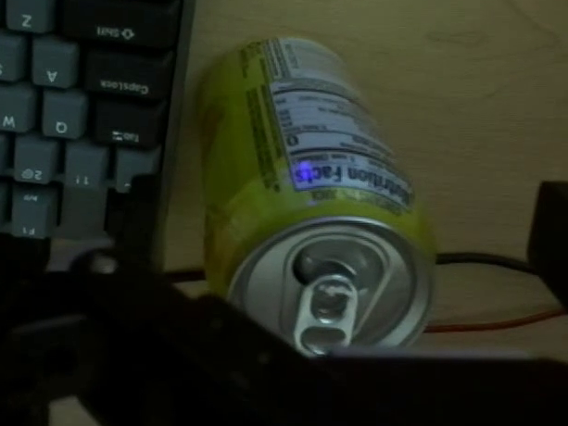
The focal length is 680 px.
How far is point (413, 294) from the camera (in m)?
0.19
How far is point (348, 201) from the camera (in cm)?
17.9
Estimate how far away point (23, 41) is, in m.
0.25
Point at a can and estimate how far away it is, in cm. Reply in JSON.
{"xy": [321, 238], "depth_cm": 17.8}
